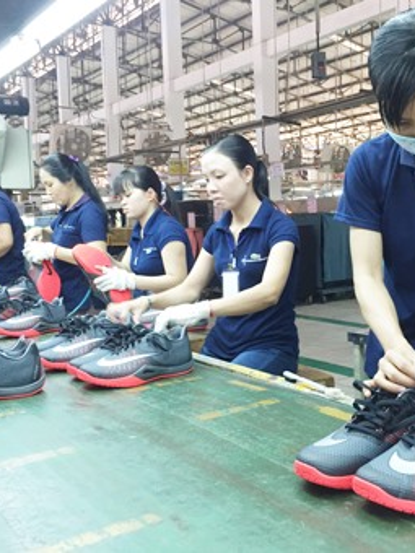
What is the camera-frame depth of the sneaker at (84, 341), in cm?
179.4
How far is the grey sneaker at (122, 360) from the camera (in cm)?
161.3
